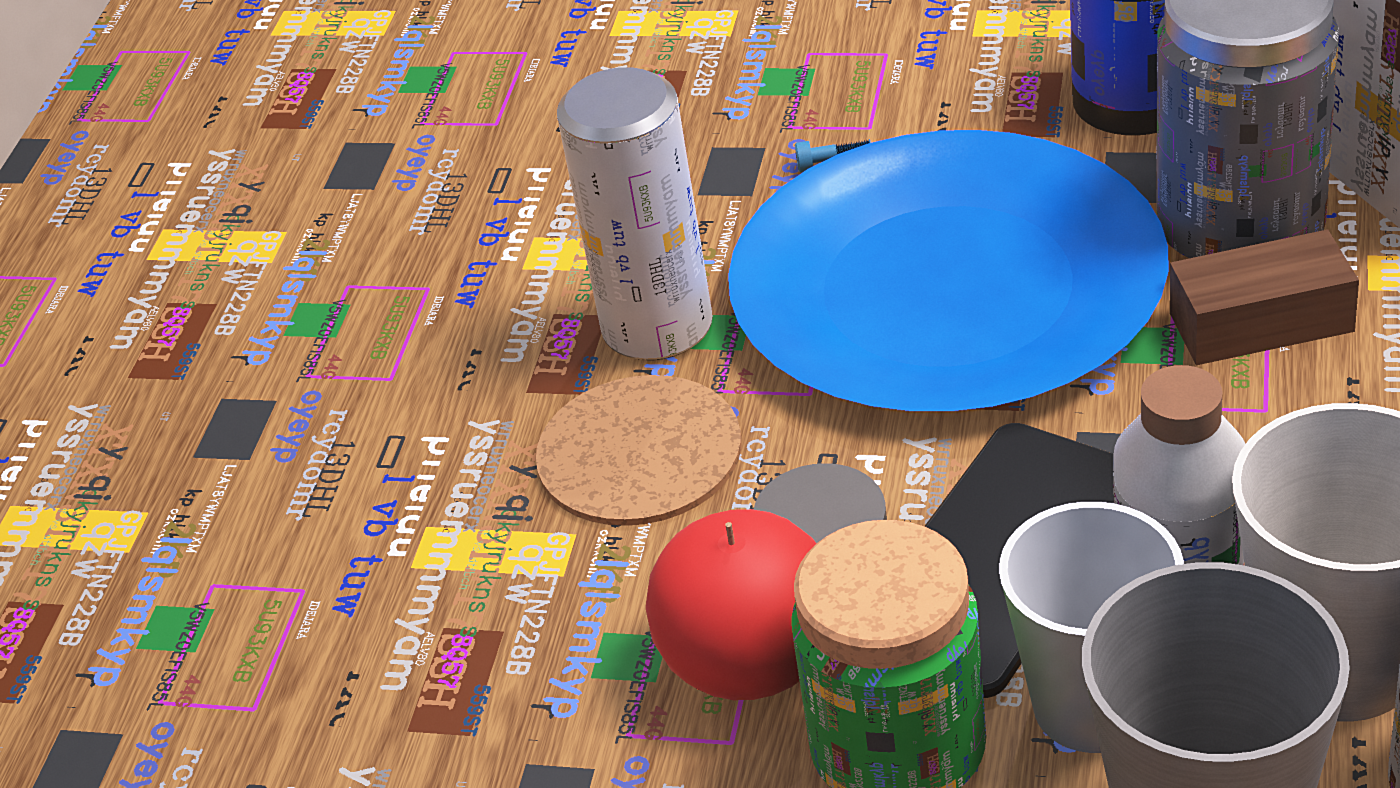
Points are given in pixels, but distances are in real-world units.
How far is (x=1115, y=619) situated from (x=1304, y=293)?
0.28m

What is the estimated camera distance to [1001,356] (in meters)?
1.06

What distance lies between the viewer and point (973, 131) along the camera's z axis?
45.81 inches

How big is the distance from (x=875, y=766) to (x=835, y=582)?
0.241 ft

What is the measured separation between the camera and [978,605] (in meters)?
0.95

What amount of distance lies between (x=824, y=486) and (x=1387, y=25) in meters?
0.33

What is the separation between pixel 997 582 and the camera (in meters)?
0.95

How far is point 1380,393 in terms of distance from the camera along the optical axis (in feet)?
3.34

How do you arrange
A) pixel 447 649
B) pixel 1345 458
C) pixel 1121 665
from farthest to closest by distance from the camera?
pixel 447 649 → pixel 1345 458 → pixel 1121 665

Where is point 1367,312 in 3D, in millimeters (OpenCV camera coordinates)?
(301, -37, 1057)

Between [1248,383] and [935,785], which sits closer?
[935,785]

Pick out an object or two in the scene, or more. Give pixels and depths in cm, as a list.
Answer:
- cup (1333, 515): 90.5 cm
- block (1263, 297): 102.8 cm

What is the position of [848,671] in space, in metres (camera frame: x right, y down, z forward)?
(0.053, 0.099, 0.836)

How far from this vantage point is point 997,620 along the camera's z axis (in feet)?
3.08

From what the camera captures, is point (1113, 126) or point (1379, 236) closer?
point (1379, 236)

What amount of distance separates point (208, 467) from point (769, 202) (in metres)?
0.30

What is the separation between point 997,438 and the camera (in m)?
1.01

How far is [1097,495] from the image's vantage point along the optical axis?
983 millimetres
